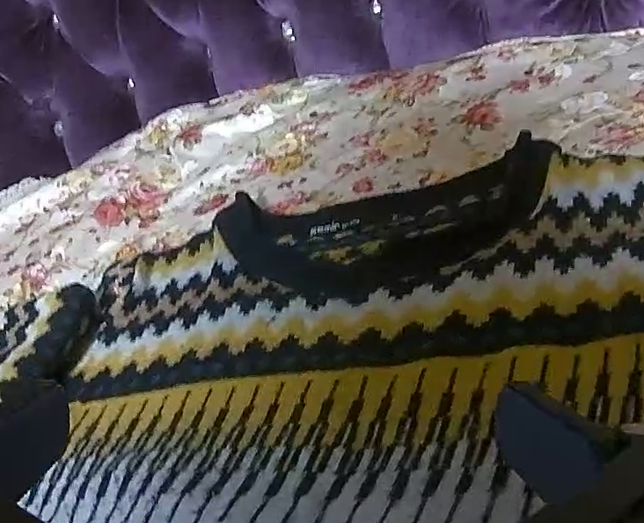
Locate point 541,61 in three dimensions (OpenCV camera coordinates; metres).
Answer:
(0.146, -0.131, 0.404)

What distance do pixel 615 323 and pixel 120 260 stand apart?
0.917ft

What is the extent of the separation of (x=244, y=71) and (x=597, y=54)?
33.0 centimetres

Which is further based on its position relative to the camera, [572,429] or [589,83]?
[589,83]

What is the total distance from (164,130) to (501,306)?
409 mm

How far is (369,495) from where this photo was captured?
199 mm

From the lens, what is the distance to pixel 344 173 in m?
0.39

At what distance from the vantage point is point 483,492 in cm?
18.2

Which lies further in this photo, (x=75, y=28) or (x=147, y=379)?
(x=75, y=28)

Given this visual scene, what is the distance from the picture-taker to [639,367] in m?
0.20

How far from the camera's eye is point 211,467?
23.4 centimetres

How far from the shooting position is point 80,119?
66.1cm

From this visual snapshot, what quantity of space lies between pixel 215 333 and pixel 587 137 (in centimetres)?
21.7

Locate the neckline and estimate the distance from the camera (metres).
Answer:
(393,224), 0.324 metres

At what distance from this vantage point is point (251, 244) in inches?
13.85

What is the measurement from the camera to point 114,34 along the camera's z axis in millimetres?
610

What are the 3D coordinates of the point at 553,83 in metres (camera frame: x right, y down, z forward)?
(0.145, -0.110, 0.382)

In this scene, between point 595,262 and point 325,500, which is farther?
point 595,262
